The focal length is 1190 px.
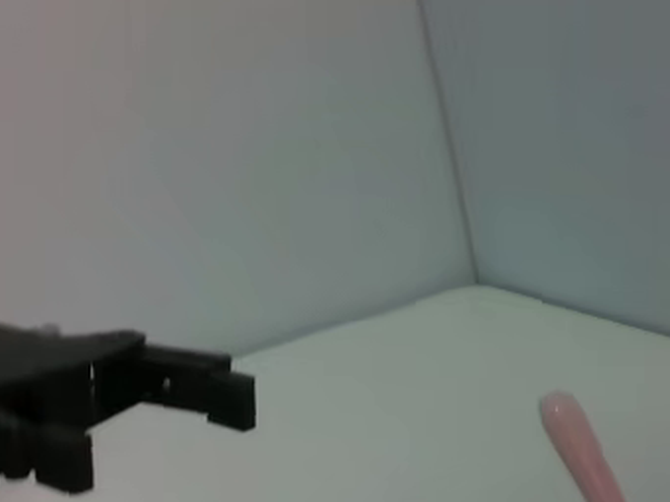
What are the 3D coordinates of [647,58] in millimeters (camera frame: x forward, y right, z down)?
(704, 186, -115)

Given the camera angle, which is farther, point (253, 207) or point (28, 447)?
point (253, 207)

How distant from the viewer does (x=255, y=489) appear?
2.148ft

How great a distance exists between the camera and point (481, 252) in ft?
3.161

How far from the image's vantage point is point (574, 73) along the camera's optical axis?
2.549 feet

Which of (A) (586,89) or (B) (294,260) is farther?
(B) (294,260)

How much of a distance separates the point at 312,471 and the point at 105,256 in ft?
0.936

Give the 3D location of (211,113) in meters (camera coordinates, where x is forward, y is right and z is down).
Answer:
(0.888, -0.089, -0.101)

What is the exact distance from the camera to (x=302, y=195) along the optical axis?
0.924 metres

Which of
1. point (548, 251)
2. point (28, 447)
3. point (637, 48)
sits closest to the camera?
point (28, 447)

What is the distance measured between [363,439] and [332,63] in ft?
1.120

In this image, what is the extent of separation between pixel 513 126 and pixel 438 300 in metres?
0.163

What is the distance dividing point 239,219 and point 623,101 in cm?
31.1

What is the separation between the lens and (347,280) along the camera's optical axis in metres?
0.947

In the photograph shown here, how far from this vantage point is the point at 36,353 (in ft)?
1.455

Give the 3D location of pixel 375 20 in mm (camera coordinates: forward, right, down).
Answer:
(928, 32, -178)

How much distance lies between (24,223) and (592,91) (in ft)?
1.303

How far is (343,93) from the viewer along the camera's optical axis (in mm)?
926

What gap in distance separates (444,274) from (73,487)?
600 millimetres

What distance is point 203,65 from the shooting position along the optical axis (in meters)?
0.882

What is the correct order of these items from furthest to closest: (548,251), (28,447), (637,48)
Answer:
(548,251) > (637,48) > (28,447)

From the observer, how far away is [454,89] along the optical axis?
93.0 centimetres

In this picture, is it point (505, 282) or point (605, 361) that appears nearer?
point (605, 361)
